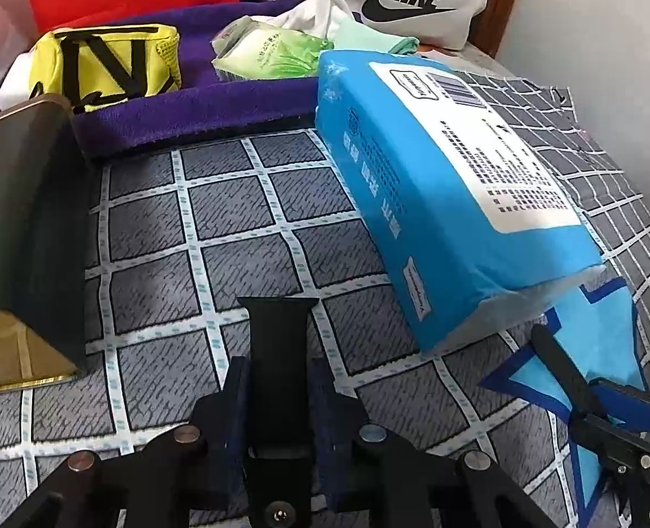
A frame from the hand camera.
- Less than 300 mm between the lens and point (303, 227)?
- yes
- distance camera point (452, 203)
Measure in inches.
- 4.3 in
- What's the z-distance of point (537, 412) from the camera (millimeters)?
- 127 mm
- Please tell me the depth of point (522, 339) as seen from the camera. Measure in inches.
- 5.9 in
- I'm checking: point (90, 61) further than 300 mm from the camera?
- no
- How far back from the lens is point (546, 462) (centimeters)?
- 11.5 cm
